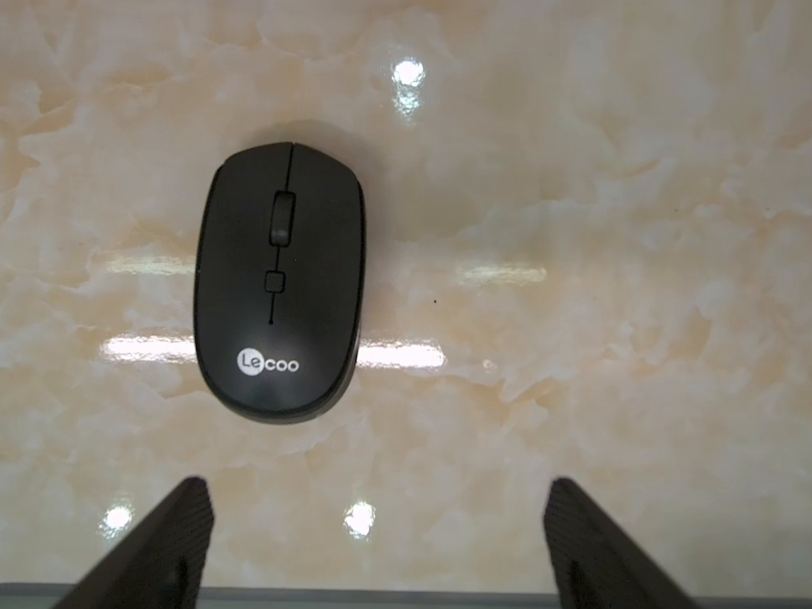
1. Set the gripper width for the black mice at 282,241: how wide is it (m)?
0.057 m
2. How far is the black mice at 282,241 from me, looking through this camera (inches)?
5.6 in
